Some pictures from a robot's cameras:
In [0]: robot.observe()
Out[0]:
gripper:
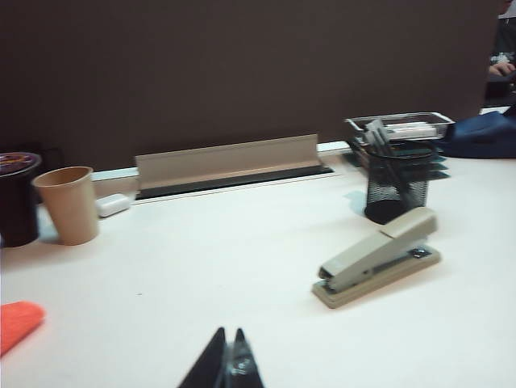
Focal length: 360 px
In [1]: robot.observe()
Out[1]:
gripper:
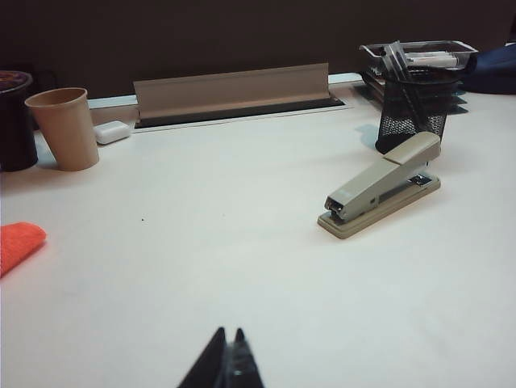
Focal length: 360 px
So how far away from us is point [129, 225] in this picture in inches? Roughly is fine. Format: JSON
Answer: {"value_in": 15}
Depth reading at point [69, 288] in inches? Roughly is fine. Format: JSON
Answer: {"value_in": 12}
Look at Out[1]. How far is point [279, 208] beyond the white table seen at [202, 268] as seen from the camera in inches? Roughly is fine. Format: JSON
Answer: {"value_in": 3}
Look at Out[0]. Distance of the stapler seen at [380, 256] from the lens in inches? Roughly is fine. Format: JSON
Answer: {"value_in": 15}
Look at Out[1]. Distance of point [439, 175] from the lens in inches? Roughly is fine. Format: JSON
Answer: {"value_in": 17}
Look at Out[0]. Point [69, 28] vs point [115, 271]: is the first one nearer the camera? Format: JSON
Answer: {"value": false}
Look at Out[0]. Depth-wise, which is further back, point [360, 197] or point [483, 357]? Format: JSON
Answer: {"value": "point [360, 197]"}
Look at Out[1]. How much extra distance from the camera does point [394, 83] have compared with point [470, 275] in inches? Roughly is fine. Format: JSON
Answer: {"value_in": 6}
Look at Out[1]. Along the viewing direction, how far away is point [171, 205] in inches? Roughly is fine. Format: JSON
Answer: {"value_in": 16}
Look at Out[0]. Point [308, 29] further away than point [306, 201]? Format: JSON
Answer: {"value": true}
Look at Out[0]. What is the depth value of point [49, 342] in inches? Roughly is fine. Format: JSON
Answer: {"value_in": 14}
